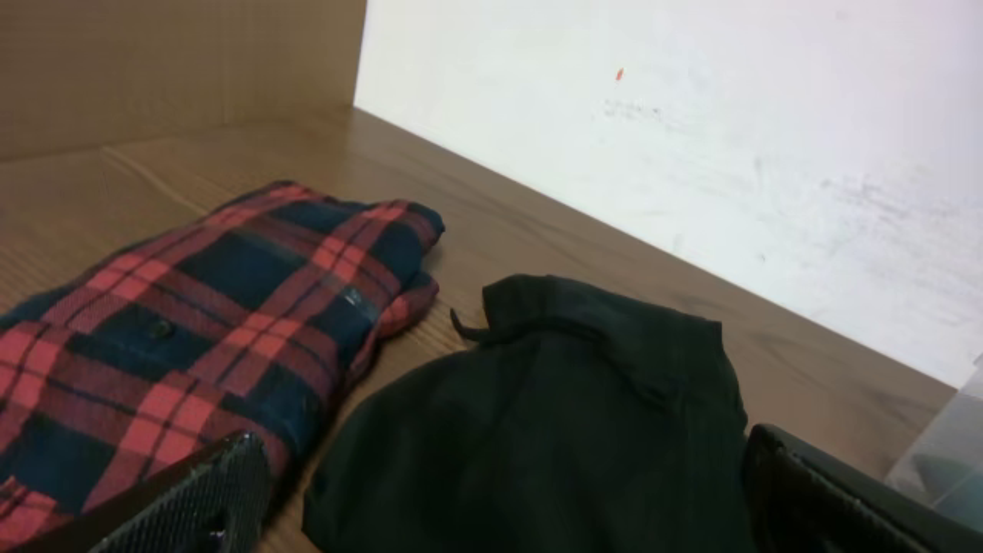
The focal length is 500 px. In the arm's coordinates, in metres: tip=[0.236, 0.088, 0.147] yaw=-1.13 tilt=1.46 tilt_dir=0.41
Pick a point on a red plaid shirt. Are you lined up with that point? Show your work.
Red plaid shirt: at (206, 340)
Going straight down, the gripper lands: below the image
Offset right in the image ≈ -0.110 m
Offset up in the image ≈ 0.121 m
Image right, in the arm's axes = (cos(yaw), sin(yaw)) = (cos(-1.13), sin(-1.13)) = (0.427, -0.904)
Image up, in the arm's axes = (-sin(yaw), cos(yaw)) = (0.904, 0.427)
Move = offset right × image right + offset up × image up = -0.110 × (0.427, -0.904) + 0.121 × (0.904, 0.427) = (0.062, 0.151) m
New position = tip + move = (0.236, 0.088) + (0.062, 0.151) = (0.298, 0.239) m
Distance to move = √(0.062² + 0.151²) = 0.163 m
Lined up (within 0.02 m)? 0.163 ≥ 0.02, so no
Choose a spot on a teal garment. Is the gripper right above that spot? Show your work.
Teal garment: at (555, 443)
Going straight down, the gripper lands: below the image
Offset right in the image ≈ 0.067 m
Offset up in the image ≈ 0.104 m
Image right, in the arm's axes = (cos(yaw), sin(yaw)) = (cos(-1.13), sin(-1.13)) = (0.427, -0.904)
Image up, in the arm's axes = (-sin(yaw), cos(yaw)) = (0.904, 0.427)
Move = offset right × image right + offset up × image up = 0.067 × (0.427, -0.904) + 0.104 × (0.904, 0.427) = (0.123, -0.016) m
New position = tip + move = (0.236, 0.088) + (0.123, -0.016) = (0.359, 0.072) m
Distance to move = √(0.123² + (-0.016)²) = 0.124 m
Lined up (within 0.02 m)? 0.124 ≥ 0.02, so no
